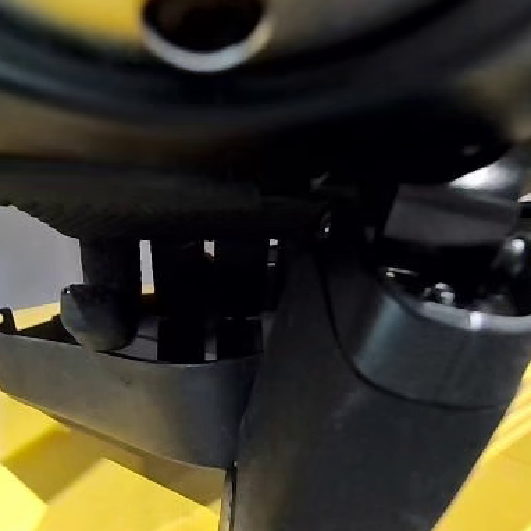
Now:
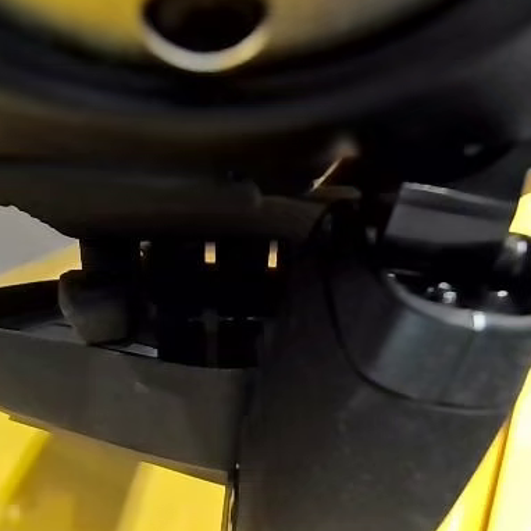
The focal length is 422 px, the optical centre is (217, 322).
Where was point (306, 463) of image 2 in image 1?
on the gripper
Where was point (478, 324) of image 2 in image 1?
on the gripper
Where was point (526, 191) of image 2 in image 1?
on the gripper
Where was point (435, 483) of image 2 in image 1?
on the gripper
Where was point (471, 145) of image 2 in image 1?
on the gripper
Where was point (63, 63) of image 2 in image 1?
on the gripper
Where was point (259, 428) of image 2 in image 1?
on the gripper
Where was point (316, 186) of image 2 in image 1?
on the gripper
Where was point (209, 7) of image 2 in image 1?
on the gripper
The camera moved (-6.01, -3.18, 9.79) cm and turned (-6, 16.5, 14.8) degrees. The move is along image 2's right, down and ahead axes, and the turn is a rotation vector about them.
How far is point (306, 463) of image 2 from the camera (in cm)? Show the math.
Same point in image 1: it moves with the camera, so can't triangulate
Depth by eye ≈ 6.8 cm
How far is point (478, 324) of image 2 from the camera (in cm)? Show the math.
Same point in image 1: it moves with the camera, so can't triangulate
Depth by eye ≈ 5.1 cm
